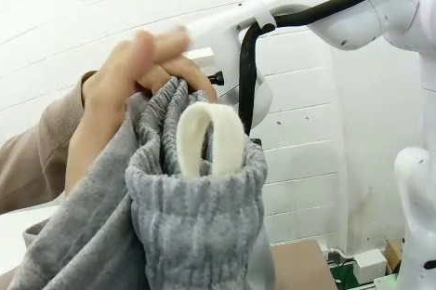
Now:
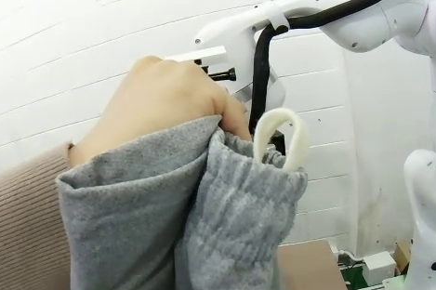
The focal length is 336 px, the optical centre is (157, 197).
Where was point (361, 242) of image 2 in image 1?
[351, 239]
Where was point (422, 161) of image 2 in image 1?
[413, 159]
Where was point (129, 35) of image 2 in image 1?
[115, 35]
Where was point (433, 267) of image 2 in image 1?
[426, 266]
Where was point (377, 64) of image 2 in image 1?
[366, 61]
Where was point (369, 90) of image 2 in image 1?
[357, 88]
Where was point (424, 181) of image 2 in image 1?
[415, 180]
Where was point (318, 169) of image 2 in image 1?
[306, 167]
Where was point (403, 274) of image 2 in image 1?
[395, 273]
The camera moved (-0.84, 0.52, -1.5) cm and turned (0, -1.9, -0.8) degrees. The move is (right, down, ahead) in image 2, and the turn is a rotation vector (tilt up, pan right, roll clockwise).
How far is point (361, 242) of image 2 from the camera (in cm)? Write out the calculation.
In image 1: (351, 239)
Lens distortion: too large to triangulate
Depth by eye: about 179.3 cm
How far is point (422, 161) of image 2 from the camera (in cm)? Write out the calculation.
In image 1: (413, 159)
Lens distortion: too large to triangulate
Depth by eye: about 55.5 cm
